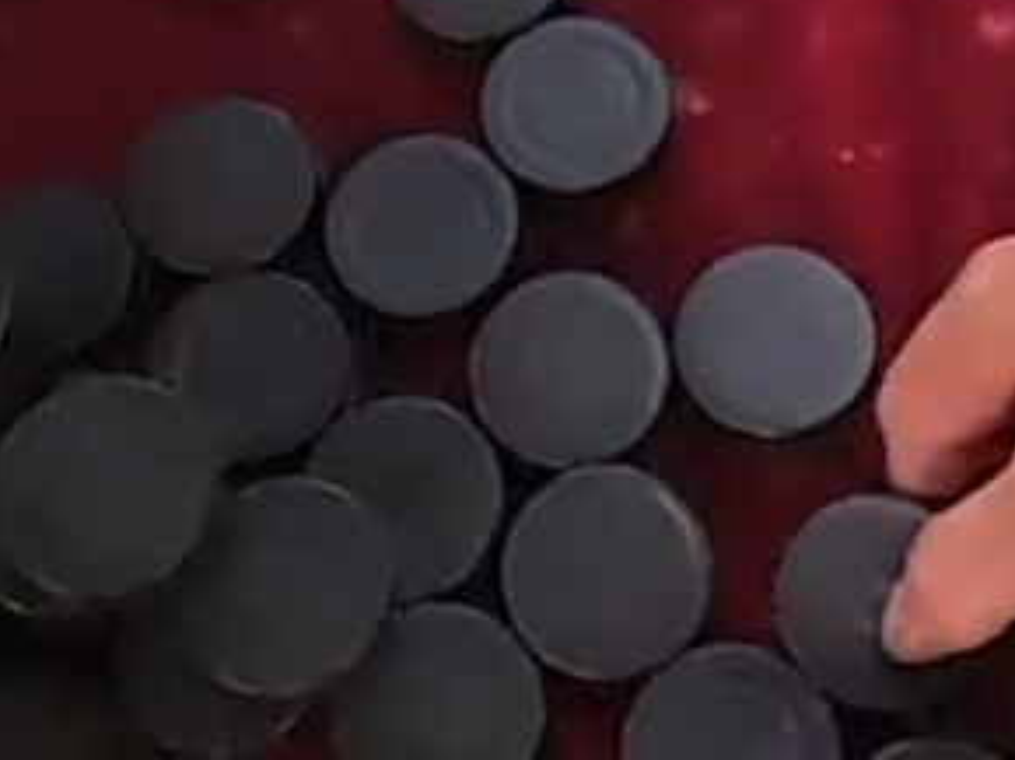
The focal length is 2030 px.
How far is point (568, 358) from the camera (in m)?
0.331
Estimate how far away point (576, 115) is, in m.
0.351
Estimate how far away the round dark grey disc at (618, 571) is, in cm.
31.9
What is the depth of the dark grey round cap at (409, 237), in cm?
34.3
